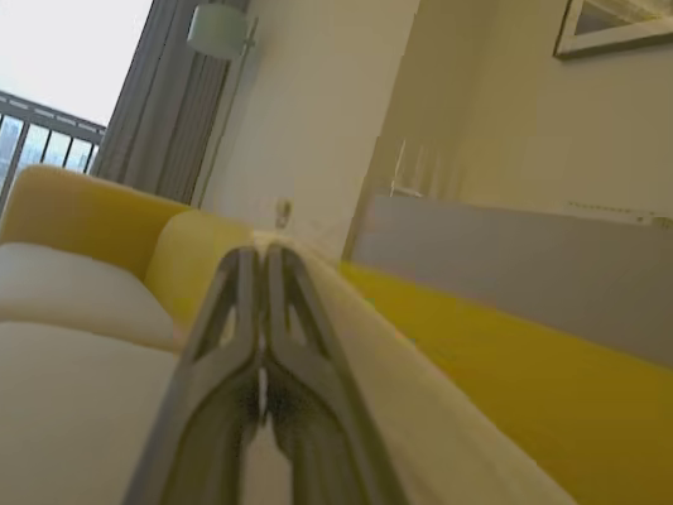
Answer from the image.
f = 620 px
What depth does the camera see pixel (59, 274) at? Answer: Maybe 70.9 inches.
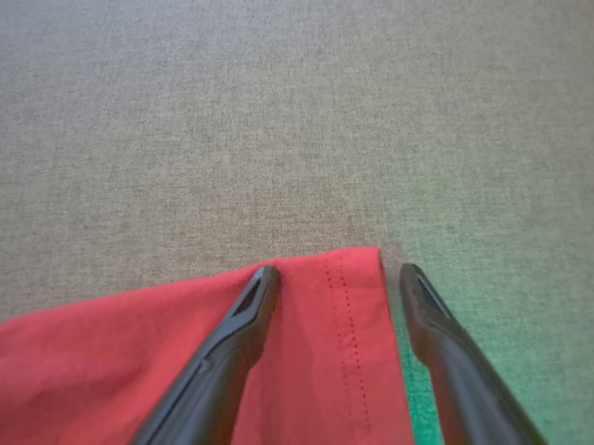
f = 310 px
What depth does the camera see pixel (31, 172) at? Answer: Maybe 5.9 inches.
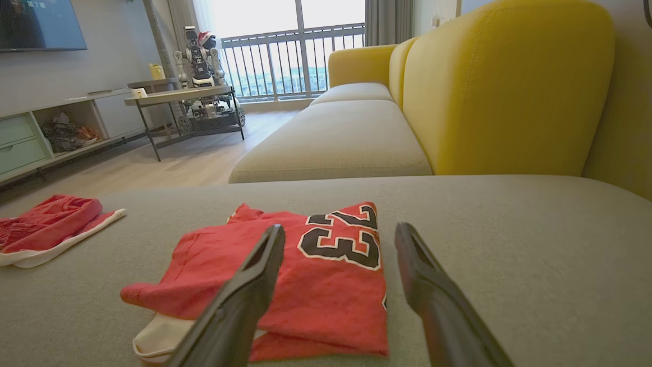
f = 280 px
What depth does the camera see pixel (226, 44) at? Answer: Maybe 156.7 inches.
